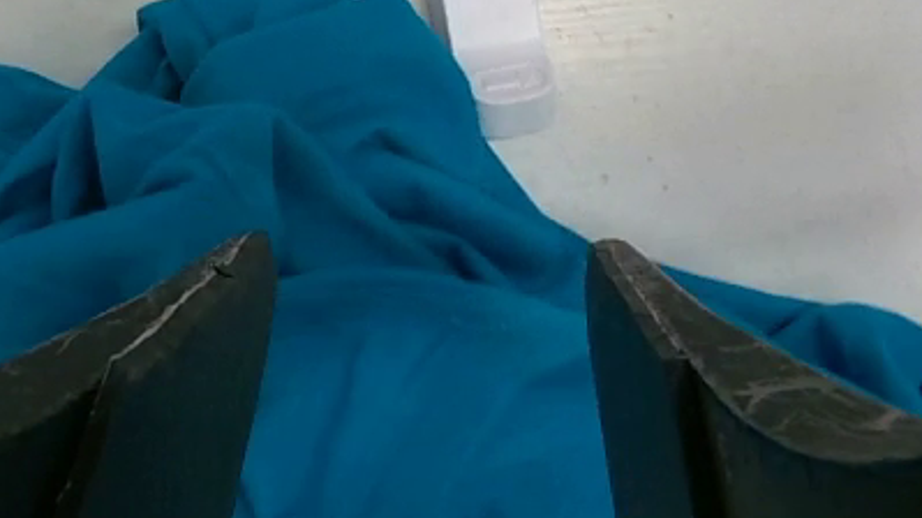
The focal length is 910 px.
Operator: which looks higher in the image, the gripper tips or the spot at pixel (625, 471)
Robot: The gripper tips.
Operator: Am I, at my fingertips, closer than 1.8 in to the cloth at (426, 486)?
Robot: No.
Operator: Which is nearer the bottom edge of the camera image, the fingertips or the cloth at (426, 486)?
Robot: The cloth at (426, 486).
